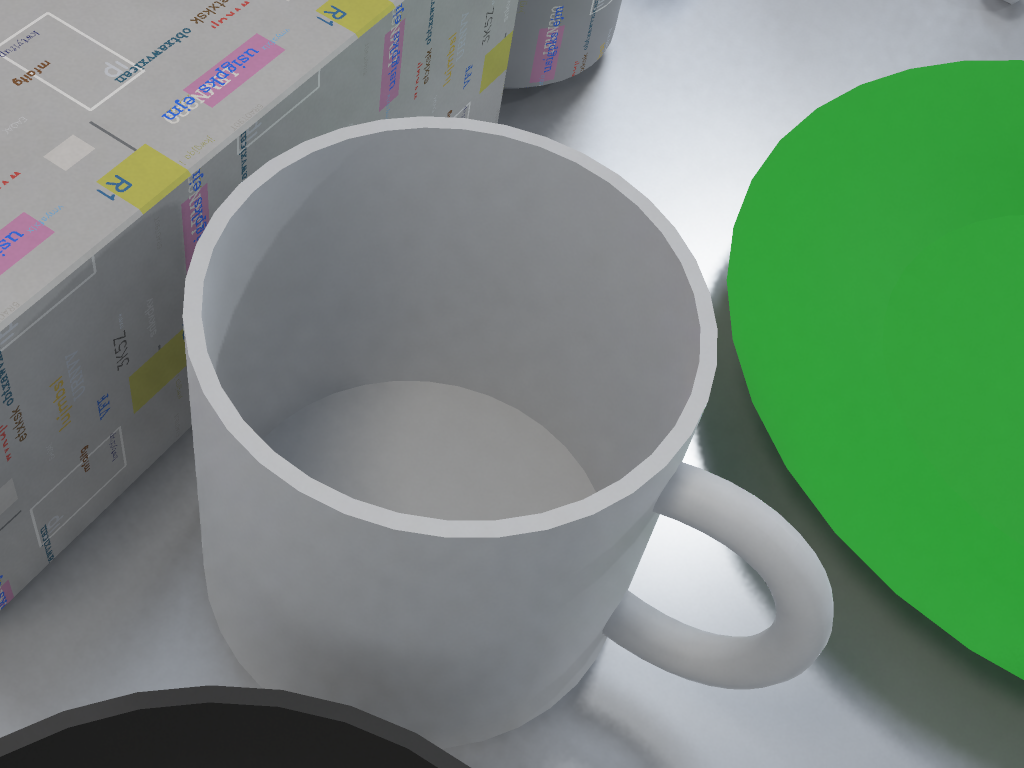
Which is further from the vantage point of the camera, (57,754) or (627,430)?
(627,430)

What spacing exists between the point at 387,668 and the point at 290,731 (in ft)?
0.075

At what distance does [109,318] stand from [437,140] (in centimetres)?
6.9

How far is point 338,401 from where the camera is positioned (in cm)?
32.4

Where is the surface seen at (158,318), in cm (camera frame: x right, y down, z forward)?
(-6.9, -1.3, 27.9)

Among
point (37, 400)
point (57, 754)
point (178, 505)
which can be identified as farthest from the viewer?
point (178, 505)

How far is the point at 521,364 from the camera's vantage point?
31.7 centimetres

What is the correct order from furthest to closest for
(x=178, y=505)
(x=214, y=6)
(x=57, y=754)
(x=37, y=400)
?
1. (x=178, y=505)
2. (x=214, y=6)
3. (x=37, y=400)
4. (x=57, y=754)

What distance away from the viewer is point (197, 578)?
298mm

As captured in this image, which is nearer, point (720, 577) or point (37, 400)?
point (37, 400)

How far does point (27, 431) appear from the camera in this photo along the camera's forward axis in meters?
0.259

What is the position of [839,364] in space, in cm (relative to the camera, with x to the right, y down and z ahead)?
(7.9, -0.5, 34.3)

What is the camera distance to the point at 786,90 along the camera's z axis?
41.4 centimetres

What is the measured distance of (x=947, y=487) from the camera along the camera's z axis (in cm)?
33.2

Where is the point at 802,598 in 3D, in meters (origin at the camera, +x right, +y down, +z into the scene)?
(0.049, 0.036, 0.239)

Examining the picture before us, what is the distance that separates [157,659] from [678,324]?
124 mm

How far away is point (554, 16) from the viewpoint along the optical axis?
1.223 feet

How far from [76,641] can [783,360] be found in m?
0.168

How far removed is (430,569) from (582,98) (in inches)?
8.30

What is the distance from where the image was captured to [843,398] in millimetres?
336

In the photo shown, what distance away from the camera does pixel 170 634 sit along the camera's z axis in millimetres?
290

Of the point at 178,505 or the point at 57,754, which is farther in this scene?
the point at 178,505

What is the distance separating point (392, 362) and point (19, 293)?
101 mm
